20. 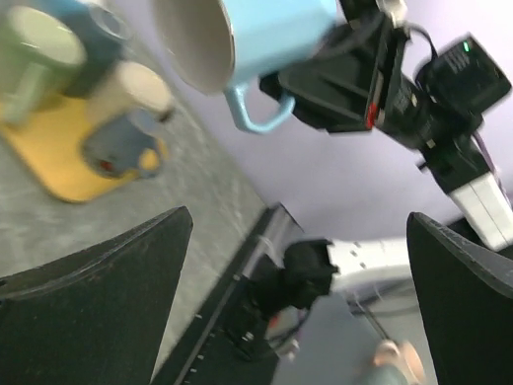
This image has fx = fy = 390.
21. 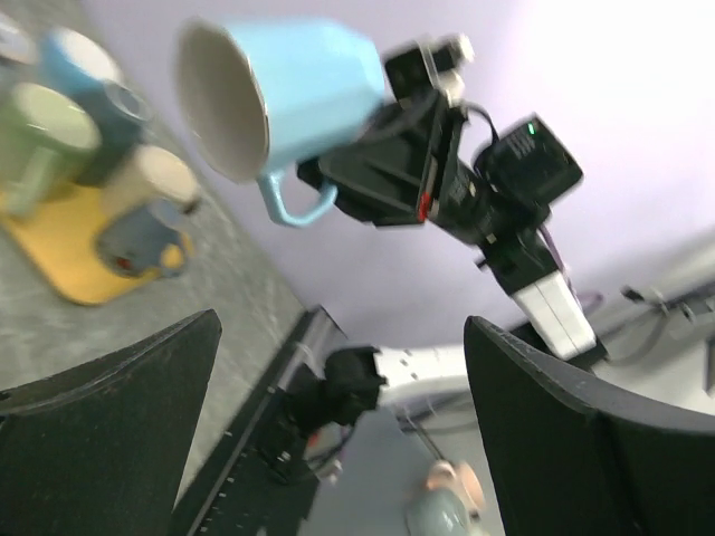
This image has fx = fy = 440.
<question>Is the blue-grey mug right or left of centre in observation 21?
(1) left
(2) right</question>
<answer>1</answer>
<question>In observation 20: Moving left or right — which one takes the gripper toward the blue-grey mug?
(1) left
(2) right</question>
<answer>1</answer>
